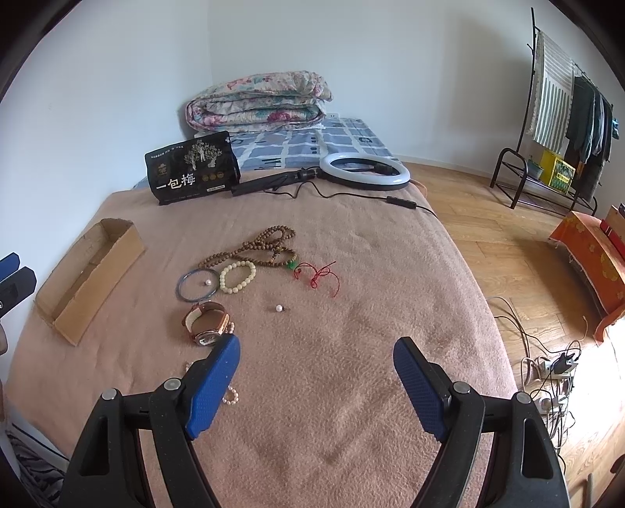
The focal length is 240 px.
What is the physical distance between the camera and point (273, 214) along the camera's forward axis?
46.8 cm

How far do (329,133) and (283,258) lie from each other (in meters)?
0.911

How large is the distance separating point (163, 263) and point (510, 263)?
1283 millimetres

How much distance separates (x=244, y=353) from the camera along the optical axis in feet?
0.865

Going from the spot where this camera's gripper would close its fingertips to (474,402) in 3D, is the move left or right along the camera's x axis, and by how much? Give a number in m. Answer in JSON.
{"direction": "right", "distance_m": 0.054}

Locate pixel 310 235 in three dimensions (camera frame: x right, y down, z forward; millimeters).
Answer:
(-7, -63, 417)

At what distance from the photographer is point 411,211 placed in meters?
0.482

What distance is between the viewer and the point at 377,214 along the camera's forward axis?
46.9 centimetres

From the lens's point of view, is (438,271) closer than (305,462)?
No

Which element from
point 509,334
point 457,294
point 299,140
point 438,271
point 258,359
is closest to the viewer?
point 258,359

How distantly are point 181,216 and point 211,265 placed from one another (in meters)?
0.225

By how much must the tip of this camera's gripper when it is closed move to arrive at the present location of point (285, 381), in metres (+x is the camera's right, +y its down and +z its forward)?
(-0.033, 0.083, 0.112)

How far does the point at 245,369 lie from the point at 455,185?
1.690 meters

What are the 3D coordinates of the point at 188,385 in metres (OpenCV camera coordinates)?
(-0.045, 0.041, 0.071)

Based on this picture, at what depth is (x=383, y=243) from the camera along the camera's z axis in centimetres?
39.9

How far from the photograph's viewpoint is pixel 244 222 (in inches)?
17.66

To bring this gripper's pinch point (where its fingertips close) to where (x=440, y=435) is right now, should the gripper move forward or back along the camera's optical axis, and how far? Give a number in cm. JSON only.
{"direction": "back", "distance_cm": 7.2}

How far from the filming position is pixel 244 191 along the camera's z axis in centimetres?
52.5

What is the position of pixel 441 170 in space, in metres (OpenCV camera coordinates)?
(0.984, -0.776, 1.551)

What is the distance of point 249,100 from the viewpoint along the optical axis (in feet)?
3.079

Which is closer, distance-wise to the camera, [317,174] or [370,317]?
[370,317]

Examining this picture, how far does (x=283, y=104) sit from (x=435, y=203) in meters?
0.960

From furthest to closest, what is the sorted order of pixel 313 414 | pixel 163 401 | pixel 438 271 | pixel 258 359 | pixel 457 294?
pixel 438 271, pixel 457 294, pixel 258 359, pixel 313 414, pixel 163 401

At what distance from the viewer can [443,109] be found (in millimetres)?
1265

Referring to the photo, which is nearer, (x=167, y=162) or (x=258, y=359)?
(x=258, y=359)

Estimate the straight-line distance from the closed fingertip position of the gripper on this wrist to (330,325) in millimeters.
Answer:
167

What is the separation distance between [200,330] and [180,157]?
1.442 feet
